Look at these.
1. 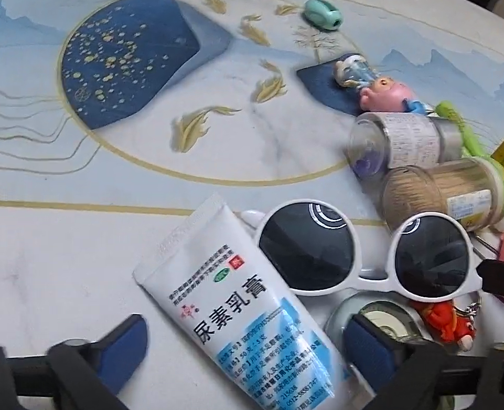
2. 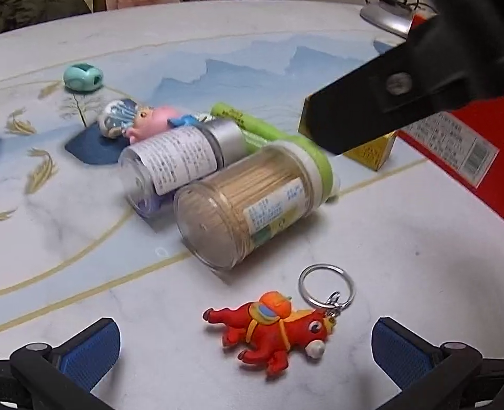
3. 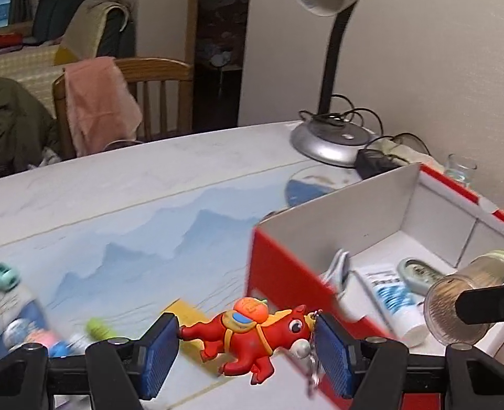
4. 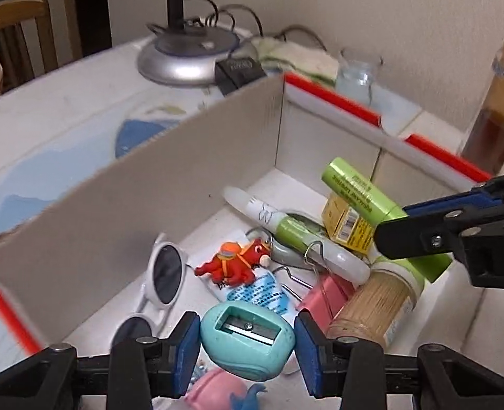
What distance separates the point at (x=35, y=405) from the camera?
around 6.0 centimeters

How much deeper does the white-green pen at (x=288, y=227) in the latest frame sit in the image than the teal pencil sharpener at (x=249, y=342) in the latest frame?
around 16.6 centimeters

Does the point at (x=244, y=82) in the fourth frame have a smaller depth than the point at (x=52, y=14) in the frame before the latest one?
yes

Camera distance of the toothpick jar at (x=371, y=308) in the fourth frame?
around 24.6 centimeters

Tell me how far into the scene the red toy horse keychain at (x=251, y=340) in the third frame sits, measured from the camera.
around 14.1 centimeters

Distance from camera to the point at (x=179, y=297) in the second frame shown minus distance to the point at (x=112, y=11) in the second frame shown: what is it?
around -33.0 centimeters

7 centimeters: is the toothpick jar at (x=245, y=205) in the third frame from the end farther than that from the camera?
yes

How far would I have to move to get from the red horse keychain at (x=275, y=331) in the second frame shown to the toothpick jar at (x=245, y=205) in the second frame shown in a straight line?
around 5.8 centimeters

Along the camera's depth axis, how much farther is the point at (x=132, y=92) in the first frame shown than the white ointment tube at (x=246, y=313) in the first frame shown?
around 9.2 centimeters

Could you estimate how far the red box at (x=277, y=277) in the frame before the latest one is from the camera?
around 31.8 centimeters

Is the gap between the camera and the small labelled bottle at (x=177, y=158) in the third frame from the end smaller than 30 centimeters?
yes

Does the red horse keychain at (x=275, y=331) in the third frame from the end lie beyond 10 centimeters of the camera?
yes

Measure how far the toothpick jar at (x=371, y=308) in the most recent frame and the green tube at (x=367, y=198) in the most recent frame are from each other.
around 9.8 centimeters

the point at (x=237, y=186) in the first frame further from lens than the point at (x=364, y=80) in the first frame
no

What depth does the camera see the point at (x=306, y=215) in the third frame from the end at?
around 21.4 centimeters

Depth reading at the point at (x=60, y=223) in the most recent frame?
around 21.0 centimeters

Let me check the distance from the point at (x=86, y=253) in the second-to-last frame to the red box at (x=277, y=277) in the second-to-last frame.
around 24.7 centimeters

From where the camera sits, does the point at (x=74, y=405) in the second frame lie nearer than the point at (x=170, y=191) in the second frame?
yes

